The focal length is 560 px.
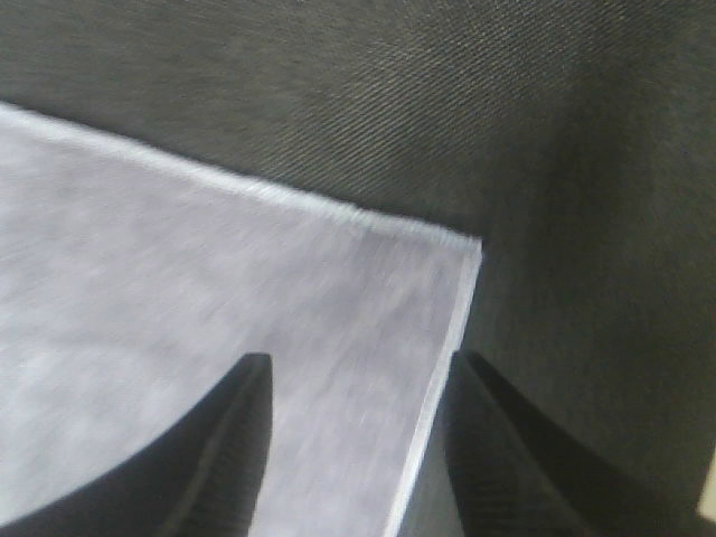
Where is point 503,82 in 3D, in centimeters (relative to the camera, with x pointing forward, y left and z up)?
(20.2, -5.2, 6.0)

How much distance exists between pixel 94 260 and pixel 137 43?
0.254 feet

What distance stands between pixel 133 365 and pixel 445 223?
0.410ft

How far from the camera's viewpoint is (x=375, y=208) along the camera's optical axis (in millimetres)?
203

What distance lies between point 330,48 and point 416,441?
14.7 centimetres

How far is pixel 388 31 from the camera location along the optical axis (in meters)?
0.20

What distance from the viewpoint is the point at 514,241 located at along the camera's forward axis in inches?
8.13

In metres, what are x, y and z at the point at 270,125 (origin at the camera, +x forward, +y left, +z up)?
(0.199, 0.031, 0.044)

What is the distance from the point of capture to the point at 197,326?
20.4cm

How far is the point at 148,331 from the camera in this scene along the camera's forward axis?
204 mm

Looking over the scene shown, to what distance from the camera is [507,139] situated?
0.668 feet

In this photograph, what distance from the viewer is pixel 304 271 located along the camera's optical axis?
204 mm

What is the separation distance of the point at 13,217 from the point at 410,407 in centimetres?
15.8

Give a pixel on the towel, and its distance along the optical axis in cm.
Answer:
(168, 336), 20.4 cm

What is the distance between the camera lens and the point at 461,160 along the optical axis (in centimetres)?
20.4
